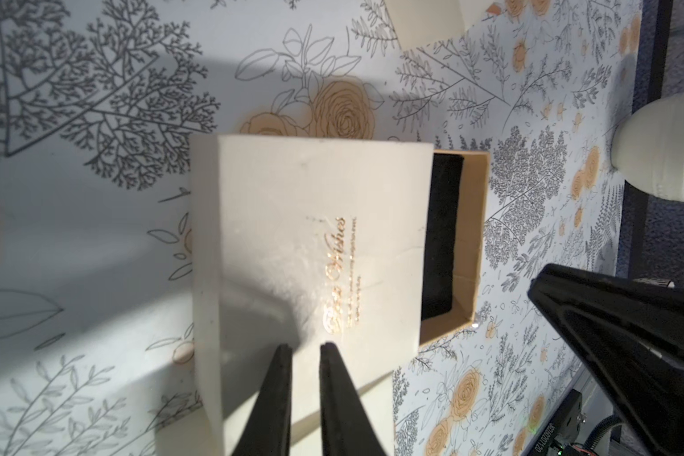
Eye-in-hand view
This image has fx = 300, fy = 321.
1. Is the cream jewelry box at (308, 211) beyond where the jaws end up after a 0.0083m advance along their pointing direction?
Yes.
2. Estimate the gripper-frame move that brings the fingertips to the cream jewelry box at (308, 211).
Right by 0.003m, then up by 0.038m, then forward by 0.019m.
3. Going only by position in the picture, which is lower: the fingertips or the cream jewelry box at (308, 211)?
The fingertips.
